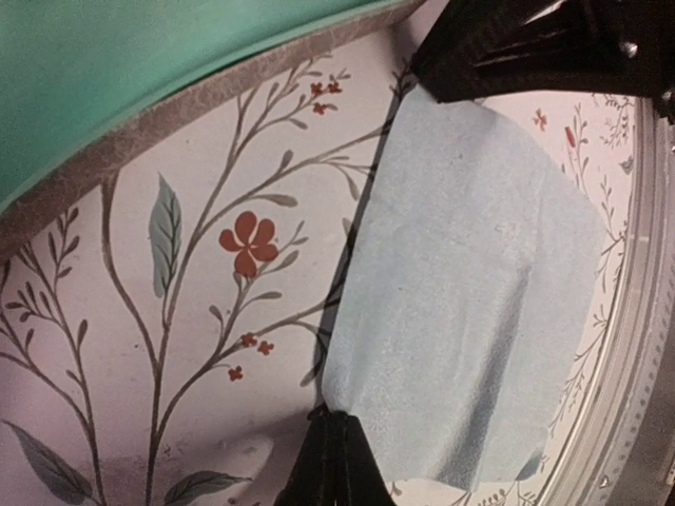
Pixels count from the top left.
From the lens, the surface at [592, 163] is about 151 mm away.
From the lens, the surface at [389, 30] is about 106 mm away.
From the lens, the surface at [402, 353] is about 105 mm away.
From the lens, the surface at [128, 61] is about 74 mm away.
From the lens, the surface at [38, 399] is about 66 mm away.
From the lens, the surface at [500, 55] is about 92 mm away.
